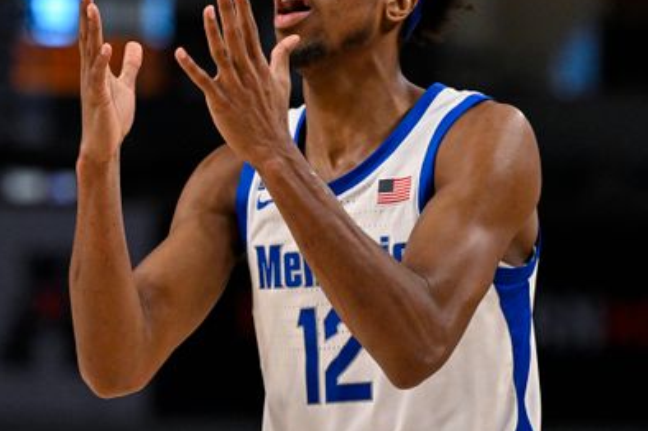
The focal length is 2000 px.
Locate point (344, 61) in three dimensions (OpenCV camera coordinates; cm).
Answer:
(4, -30, 385)

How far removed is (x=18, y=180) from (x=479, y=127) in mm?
13789

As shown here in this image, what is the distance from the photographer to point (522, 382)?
371 centimetres

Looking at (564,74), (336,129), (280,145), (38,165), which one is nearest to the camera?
(280,145)

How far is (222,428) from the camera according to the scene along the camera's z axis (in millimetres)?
20836

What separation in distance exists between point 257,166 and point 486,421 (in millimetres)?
692

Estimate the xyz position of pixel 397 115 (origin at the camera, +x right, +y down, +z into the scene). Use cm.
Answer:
(14, -19, 390)

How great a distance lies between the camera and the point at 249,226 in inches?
155

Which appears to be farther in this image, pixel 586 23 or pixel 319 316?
pixel 586 23

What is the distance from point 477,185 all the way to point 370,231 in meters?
0.26

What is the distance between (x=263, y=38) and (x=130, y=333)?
12351 millimetres

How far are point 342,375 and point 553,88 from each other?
57.3 ft

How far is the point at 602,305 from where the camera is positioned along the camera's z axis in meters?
18.9

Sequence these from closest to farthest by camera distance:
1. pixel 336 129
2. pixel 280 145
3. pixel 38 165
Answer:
pixel 280 145
pixel 336 129
pixel 38 165

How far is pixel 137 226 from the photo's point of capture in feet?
56.0

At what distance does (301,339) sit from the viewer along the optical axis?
374 cm

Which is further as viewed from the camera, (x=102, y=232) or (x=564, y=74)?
(x=564, y=74)

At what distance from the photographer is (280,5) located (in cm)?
375

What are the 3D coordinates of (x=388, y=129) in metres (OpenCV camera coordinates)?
(0.13, -0.17, 3.89)

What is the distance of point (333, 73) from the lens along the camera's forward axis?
152 inches

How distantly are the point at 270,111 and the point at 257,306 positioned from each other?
24.5 inches

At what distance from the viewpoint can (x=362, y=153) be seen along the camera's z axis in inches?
153
